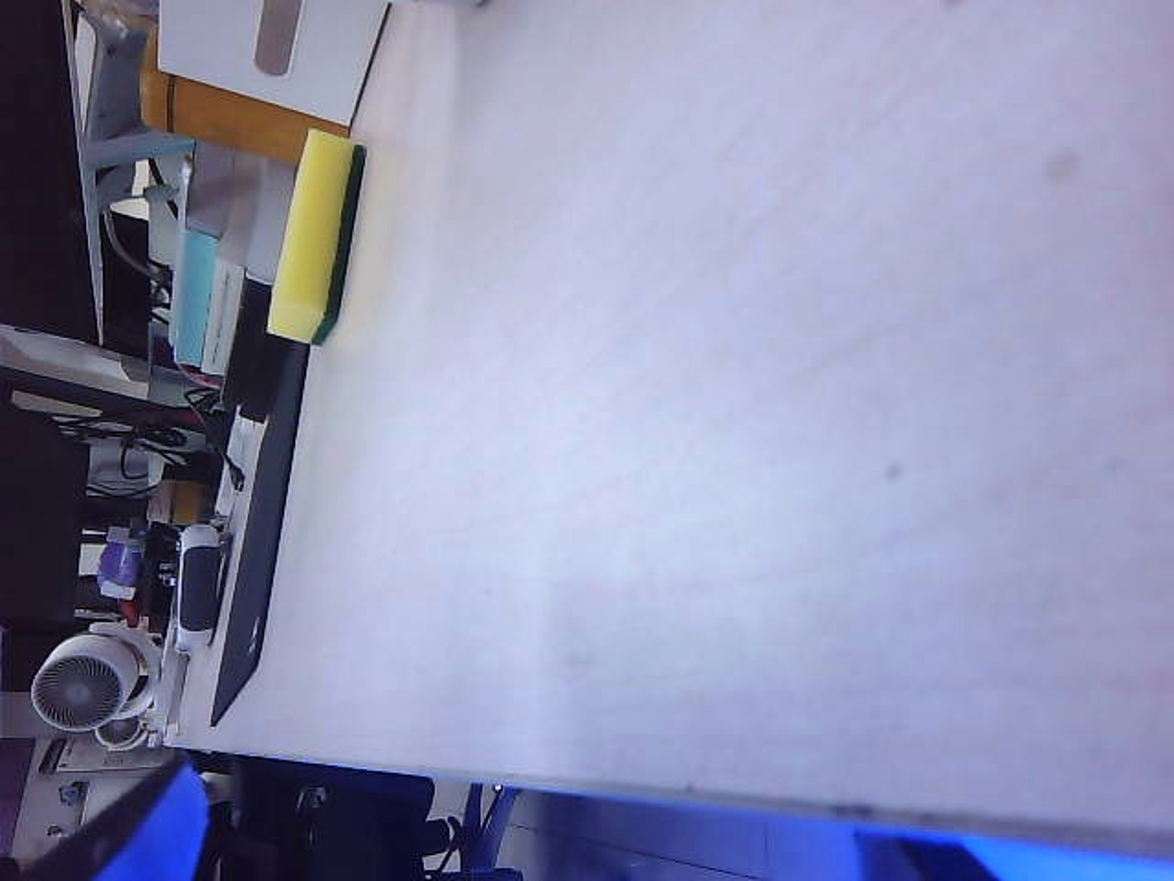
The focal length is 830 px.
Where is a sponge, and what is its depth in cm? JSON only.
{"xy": [316, 248], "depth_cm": 45.5}
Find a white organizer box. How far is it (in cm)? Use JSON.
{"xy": [213, 41], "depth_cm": 51.2}
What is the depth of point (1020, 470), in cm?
5.4
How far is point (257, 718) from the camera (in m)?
0.449
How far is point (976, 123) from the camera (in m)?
0.063
